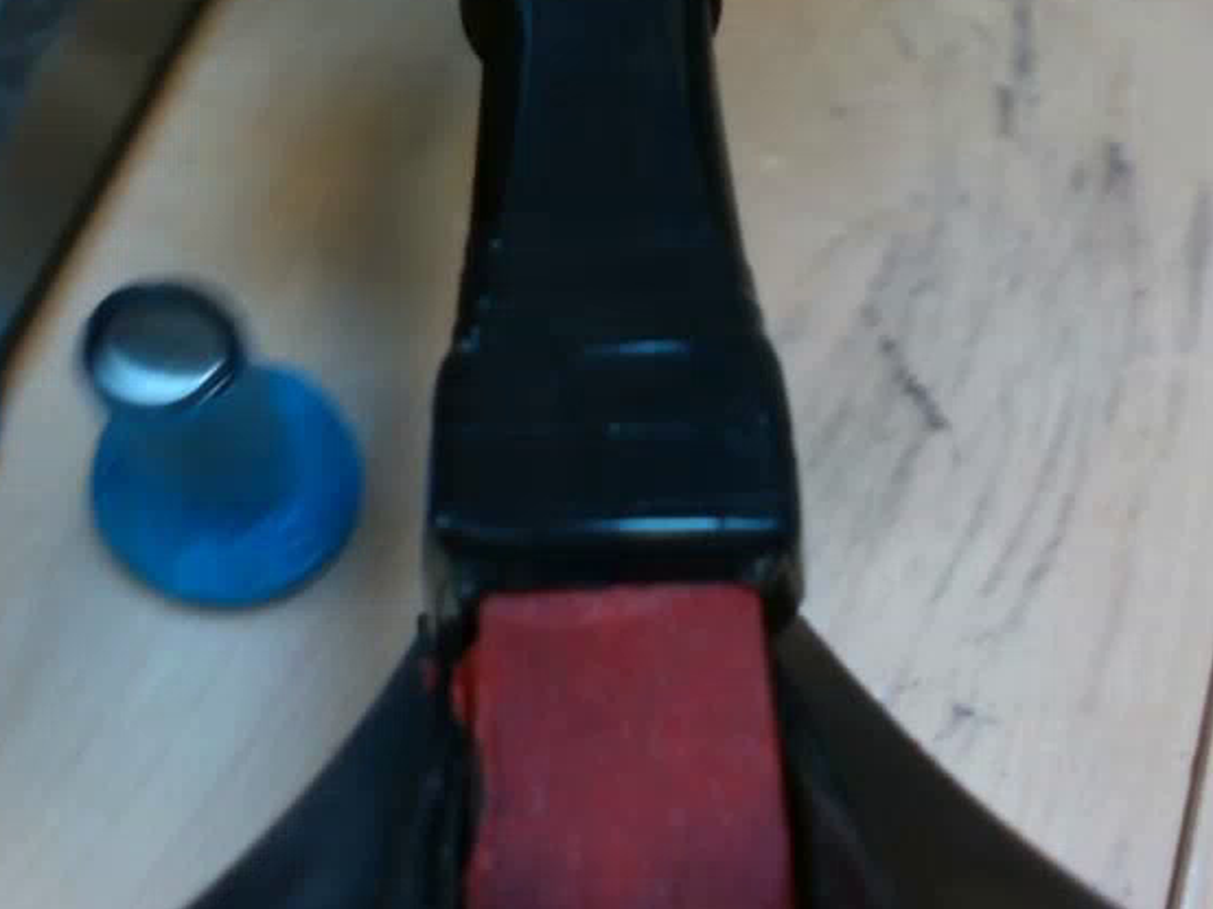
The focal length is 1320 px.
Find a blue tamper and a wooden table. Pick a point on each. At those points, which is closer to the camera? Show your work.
Blue tamper: pixel (220, 441), depth ~ 21.2 cm
Wooden table: pixel (988, 301), depth ~ 29.4 cm
Compare the depths: 21.2 < 29.4
Closer: blue tamper
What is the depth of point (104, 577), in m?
0.256
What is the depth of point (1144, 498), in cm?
27.8
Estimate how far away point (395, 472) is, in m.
0.269
